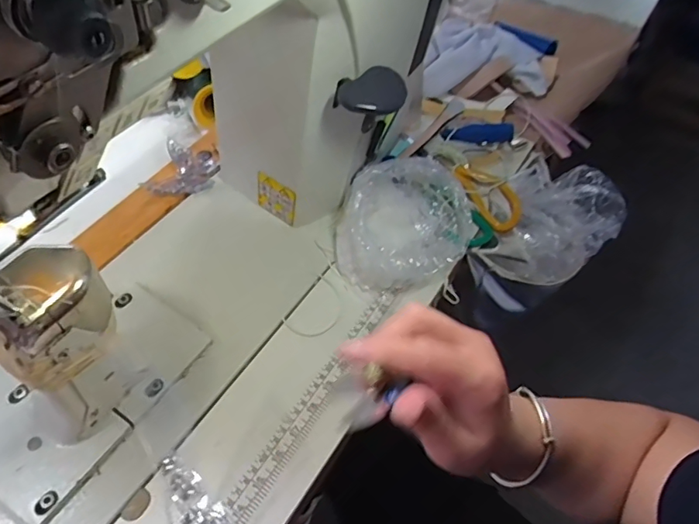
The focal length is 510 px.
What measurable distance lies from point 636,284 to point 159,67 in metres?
1.25

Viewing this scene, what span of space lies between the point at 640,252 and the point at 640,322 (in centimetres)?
25.5

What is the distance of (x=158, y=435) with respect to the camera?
44.0 cm

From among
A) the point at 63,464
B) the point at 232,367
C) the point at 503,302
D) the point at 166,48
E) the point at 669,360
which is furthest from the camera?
the point at 669,360

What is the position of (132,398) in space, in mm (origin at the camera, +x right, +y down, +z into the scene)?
(-189, 118, 443)

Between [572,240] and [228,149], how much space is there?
41.4 centimetres

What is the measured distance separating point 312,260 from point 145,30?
0.35 metres

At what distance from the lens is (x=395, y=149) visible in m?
0.66

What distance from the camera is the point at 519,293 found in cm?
62.7

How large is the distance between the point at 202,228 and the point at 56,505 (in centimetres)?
27.9

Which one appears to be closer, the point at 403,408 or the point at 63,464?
the point at 403,408

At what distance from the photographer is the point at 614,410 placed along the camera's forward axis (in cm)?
38.5

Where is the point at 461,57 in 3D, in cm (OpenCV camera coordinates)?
(16.2, -29.6, 73.7)

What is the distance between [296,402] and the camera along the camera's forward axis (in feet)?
1.52

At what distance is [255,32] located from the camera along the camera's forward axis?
0.42 m

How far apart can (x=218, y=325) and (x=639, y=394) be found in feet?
4.64

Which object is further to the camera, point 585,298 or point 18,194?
point 585,298

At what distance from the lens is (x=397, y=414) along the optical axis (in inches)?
9.22

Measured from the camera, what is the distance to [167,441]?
1.441 feet

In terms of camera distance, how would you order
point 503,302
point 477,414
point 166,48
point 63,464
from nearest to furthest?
1. point 166,48
2. point 477,414
3. point 63,464
4. point 503,302

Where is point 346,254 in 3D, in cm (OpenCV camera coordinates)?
(-0.4, -0.8, 53.9)

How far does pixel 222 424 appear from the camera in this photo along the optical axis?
0.45 meters

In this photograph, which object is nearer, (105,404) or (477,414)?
(477,414)
